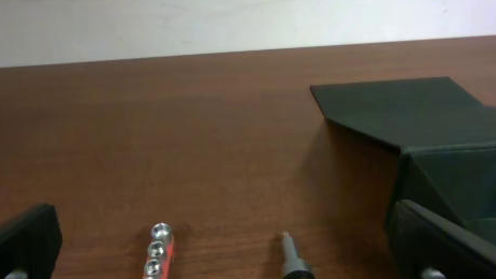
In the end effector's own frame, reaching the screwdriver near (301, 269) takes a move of 51 mm right, 139 mm down and 91 mm forward.
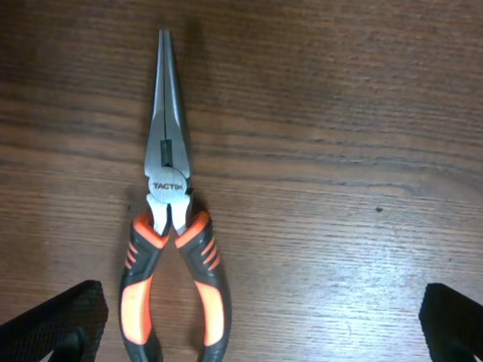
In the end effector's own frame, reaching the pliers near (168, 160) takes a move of 39 mm left, 23 mm up and 53 mm forward.
